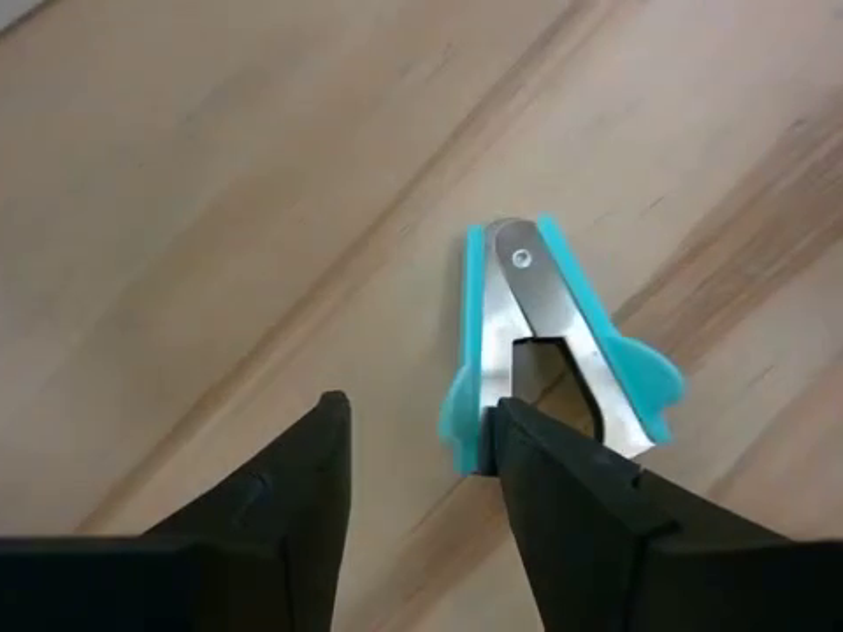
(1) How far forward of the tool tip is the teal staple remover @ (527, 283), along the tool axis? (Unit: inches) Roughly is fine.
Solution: 1 in
